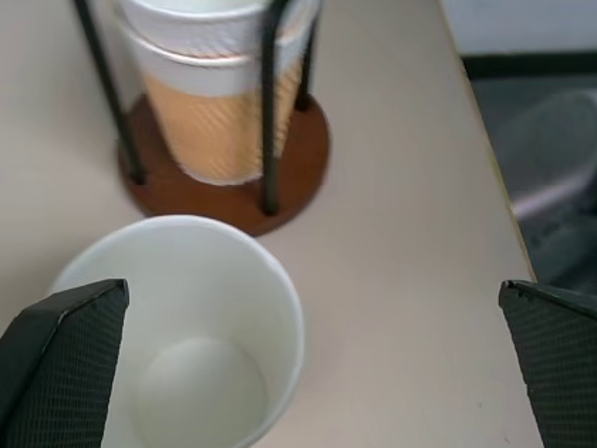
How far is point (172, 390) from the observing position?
8.58 inches

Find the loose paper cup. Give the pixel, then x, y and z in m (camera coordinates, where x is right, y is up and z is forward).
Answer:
(185, 340), at (-0.046, -0.048, 0.224)

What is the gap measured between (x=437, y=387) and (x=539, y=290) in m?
0.151

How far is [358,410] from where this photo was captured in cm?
22.6

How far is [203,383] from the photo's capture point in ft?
0.721

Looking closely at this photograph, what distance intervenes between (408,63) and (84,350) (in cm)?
27.9

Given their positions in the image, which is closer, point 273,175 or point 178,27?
point 178,27

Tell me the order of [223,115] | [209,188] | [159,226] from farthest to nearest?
1. [209,188]
2. [223,115]
3. [159,226]

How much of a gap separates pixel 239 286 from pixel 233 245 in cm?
2.0

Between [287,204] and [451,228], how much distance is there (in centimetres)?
7.8

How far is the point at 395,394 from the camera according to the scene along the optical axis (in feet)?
0.754

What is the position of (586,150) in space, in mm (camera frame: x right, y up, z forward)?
(203, 52, 413)

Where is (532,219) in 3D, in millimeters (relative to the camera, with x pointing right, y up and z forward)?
(180, 3, 447)

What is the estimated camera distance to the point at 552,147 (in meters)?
0.429

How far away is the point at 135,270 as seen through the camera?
0.176m

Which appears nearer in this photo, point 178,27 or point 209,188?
point 178,27

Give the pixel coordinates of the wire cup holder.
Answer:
[270,125]

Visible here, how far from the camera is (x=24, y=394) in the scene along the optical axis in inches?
2.39

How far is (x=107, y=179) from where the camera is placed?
0.893 feet
